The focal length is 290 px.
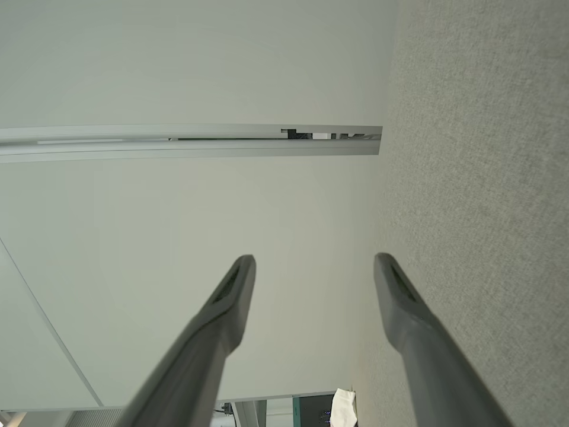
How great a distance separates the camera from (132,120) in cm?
68.9

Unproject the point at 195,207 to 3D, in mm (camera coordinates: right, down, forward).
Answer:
(-224, -14, 770)

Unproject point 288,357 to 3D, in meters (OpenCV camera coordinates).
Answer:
(0.012, 0.517, 1.010)

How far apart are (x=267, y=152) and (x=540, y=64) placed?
0.608 meters

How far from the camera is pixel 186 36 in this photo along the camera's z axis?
0.614 metres

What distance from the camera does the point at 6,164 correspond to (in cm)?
73.2

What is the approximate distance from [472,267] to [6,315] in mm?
1271

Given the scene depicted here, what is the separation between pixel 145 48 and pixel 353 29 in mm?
417

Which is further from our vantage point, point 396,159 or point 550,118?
point 396,159

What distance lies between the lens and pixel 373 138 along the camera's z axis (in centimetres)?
70.0

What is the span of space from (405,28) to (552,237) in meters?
0.269

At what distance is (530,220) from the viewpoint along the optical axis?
0.429 ft

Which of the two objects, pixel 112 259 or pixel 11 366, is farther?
pixel 11 366

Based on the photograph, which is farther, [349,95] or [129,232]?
[129,232]

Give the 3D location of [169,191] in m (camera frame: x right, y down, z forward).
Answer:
(-0.283, -0.053, 0.753)

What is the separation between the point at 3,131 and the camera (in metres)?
0.699

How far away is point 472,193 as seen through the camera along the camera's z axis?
17.4 centimetres

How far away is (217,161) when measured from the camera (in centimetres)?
72.0

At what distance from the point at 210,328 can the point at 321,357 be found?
1.067 metres

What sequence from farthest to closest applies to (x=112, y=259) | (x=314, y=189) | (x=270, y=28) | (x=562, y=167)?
(x=112, y=259)
(x=314, y=189)
(x=270, y=28)
(x=562, y=167)

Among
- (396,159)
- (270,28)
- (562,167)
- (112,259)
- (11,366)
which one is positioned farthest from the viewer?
(11,366)

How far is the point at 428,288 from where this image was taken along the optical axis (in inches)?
8.83

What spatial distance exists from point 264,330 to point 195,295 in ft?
0.840
